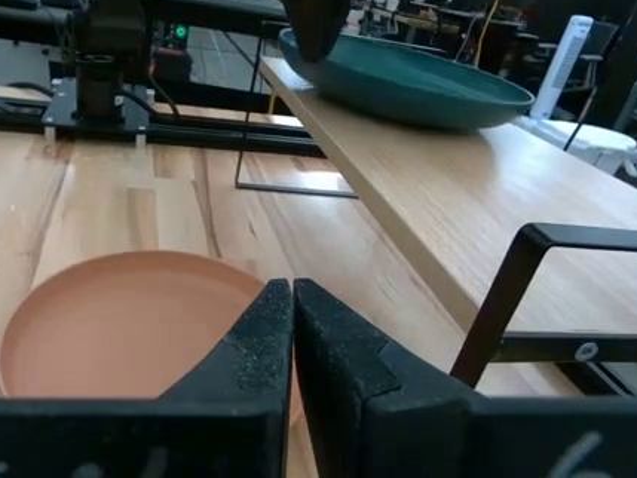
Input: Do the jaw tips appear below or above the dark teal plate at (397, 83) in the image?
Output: The jaw tips appear below the dark teal plate at (397, 83) in the image.
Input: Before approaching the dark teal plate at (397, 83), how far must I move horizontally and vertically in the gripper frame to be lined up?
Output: Go 8.2 centimetres to the right and 2.6 centimetres up.
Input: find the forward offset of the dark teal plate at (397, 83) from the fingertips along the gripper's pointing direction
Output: Approx. 21.9 centimetres.
